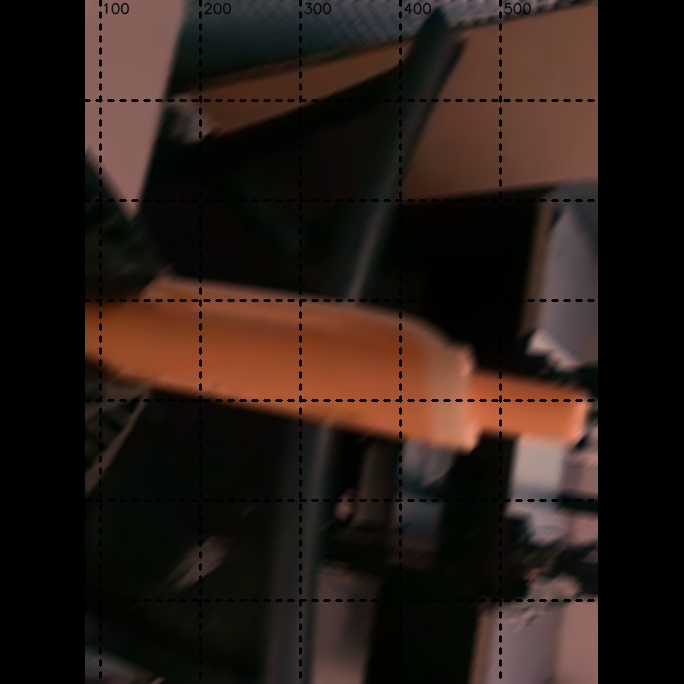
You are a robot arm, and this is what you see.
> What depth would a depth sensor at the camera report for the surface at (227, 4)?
About 131.9 cm.
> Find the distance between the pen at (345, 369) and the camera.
It's 11.3 cm away.
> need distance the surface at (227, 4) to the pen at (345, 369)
roughly 131.9 cm
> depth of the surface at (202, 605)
Around 56.4 cm.
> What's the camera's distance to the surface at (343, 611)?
Maybe 202.1 cm.
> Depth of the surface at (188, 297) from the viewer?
12.6 cm from the camera.
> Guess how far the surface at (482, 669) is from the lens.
150.7 cm from the camera.
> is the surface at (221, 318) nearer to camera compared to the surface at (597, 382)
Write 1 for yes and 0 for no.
1
